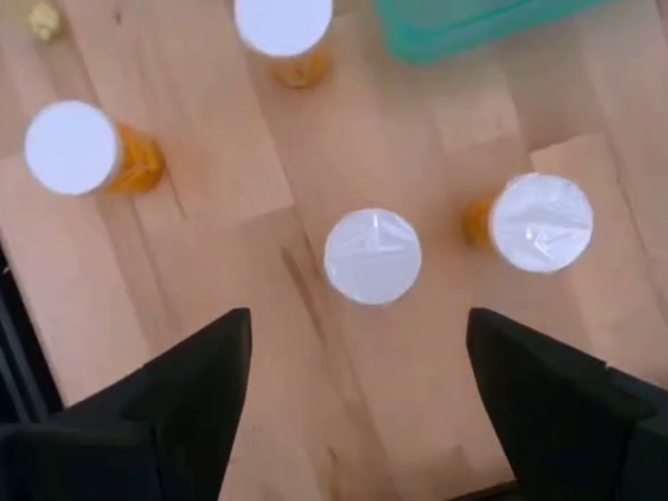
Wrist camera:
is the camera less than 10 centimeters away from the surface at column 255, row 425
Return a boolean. false
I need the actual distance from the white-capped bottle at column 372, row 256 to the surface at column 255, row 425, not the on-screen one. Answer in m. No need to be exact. 0.15
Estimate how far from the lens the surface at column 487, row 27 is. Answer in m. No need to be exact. 0.22
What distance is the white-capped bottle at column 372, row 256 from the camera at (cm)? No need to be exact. 20
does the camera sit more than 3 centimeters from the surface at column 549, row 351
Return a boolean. true
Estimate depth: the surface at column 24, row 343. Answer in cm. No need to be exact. 28
